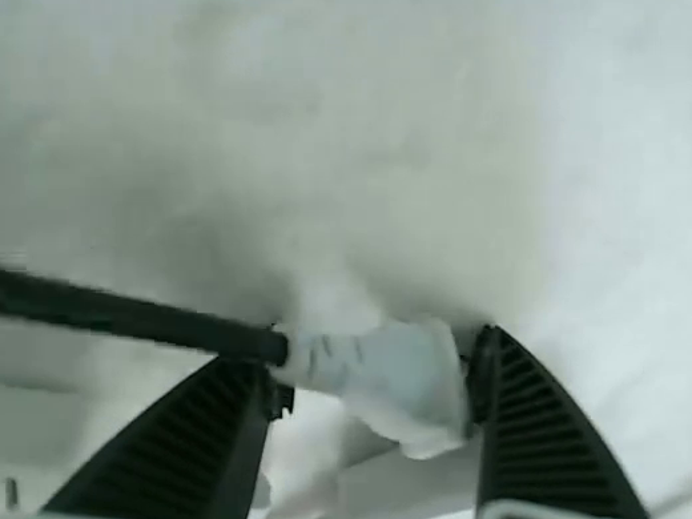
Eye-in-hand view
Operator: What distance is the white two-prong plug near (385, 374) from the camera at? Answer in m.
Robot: about 0.110 meters
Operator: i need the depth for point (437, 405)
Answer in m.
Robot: about 0.110 meters
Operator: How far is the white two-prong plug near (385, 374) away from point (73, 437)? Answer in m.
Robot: about 0.064 meters
